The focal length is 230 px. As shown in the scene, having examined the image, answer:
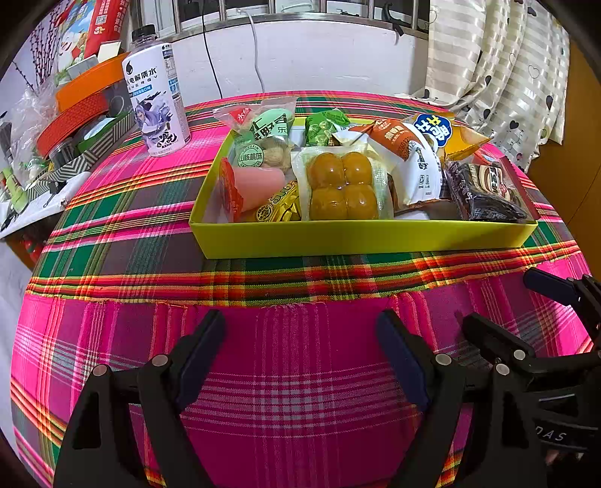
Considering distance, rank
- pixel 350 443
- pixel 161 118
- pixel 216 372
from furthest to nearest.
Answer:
pixel 161 118, pixel 216 372, pixel 350 443

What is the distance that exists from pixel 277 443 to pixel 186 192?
20.7 cm

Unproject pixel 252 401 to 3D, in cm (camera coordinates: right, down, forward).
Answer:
(-2.2, 7.3, 9.4)

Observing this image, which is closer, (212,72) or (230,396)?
(230,396)

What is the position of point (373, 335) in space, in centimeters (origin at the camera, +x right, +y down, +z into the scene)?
(4.0, 4.5, 11.4)

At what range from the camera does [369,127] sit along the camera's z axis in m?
0.141

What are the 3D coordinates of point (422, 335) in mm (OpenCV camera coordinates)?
(70, 47, 111)

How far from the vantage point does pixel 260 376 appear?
4.01 inches

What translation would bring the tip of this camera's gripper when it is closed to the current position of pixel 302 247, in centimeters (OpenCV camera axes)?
(0.2, -3.8, 0.6)

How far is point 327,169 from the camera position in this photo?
5.44 inches

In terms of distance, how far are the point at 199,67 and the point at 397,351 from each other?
0.778m

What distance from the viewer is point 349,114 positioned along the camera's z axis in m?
0.317

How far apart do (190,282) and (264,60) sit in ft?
2.189

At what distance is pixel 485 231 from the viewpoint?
0.125 m

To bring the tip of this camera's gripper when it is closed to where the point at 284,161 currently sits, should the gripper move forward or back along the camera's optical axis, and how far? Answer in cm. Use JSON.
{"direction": "forward", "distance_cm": 4.0}

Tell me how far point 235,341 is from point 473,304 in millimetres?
150

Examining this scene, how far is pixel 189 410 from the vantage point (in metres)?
0.088

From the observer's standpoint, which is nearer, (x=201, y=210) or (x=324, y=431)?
(x=324, y=431)

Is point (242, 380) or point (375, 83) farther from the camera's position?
point (375, 83)

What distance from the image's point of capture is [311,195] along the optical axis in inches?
5.61

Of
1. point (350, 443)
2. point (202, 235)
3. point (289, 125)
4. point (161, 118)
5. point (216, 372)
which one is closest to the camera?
point (350, 443)

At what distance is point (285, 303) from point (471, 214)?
134 mm

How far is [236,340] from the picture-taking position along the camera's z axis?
0.113 metres

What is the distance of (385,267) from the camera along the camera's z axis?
0.457ft

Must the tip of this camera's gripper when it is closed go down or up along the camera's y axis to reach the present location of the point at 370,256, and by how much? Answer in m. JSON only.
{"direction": "up", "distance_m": 0.032}

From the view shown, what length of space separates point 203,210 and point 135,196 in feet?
0.431

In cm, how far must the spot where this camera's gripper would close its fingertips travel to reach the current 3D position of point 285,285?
1.7
